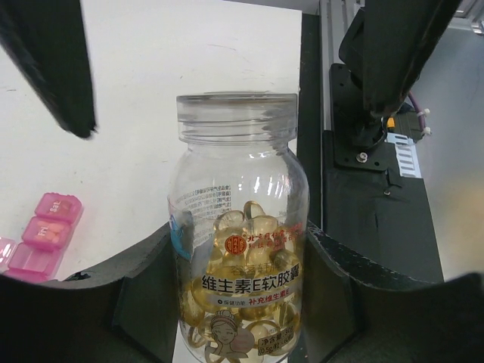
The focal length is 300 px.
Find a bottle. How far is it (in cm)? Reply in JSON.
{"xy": [239, 196], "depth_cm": 9.0}
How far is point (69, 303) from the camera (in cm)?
4.7
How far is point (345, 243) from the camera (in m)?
0.336
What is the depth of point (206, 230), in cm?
9.4
